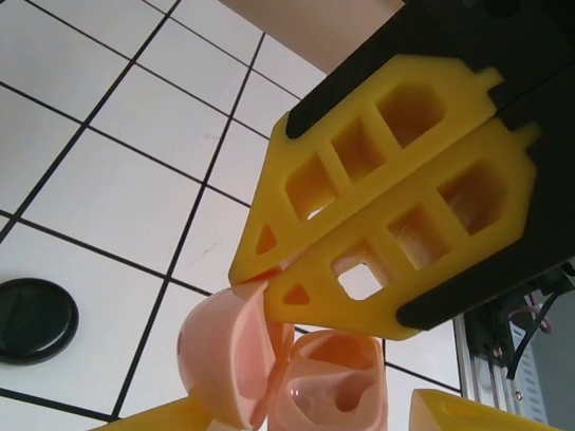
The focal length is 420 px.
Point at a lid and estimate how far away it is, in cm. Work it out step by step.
Pixel: (31, 316)
Opposite edges: (30, 278), (30, 363)
Span in pixels = 363 - 278 = 85 px
Real span ≈ 4.8 cm
Distance = focal length * real span / span in pixels = 420 * 4.8 / 85 = 23.7 cm
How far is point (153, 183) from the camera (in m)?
0.33
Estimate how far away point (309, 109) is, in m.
0.08
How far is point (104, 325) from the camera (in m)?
0.26
